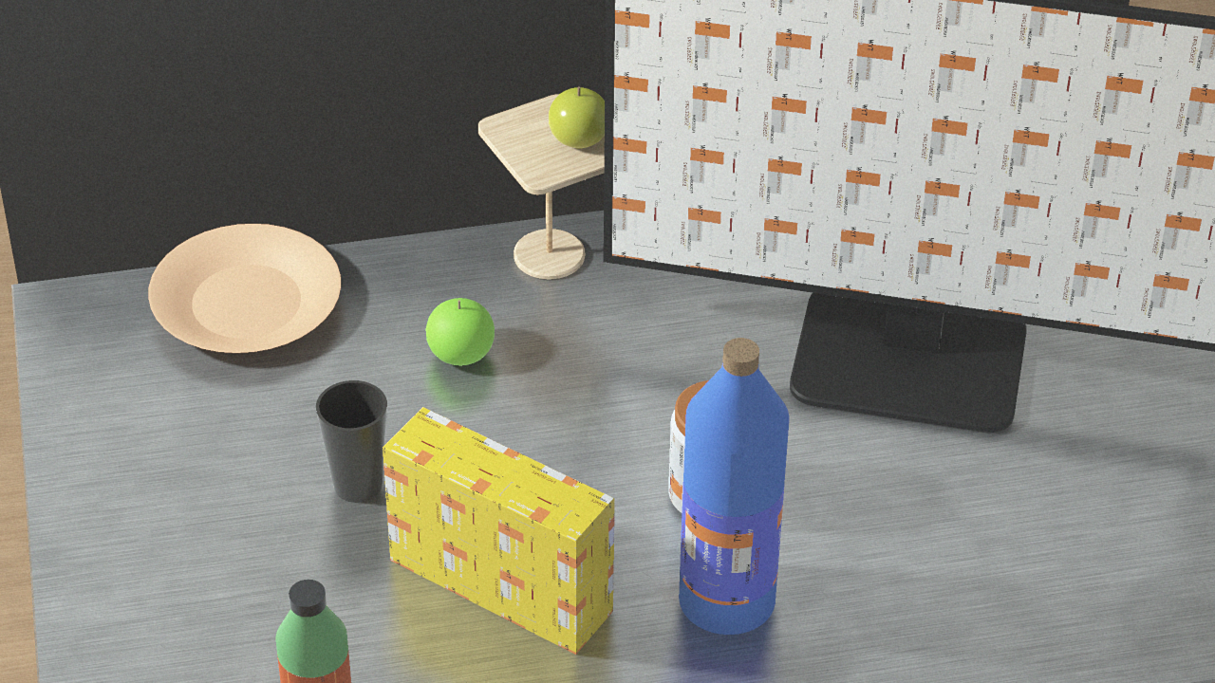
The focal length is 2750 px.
The distance between the camera and the monitor at x=921, y=179 comes out to 256 cm.
Measured from the camera, the cup at x=354, y=437 is 251 cm away.
The plate at x=244, y=287 has a depth from the camera of 279 cm.
The distance between the lens and the box at x=500, y=529 is 240 cm.
Taking depth into account, the cup at x=354, y=437 and the box at x=500, y=529 are 19 cm apart.
The camera sees pixel x=474, y=523 at a depth of 241 cm.
In camera coordinates, pixel x=259, y=315 has a depth of 276 cm.
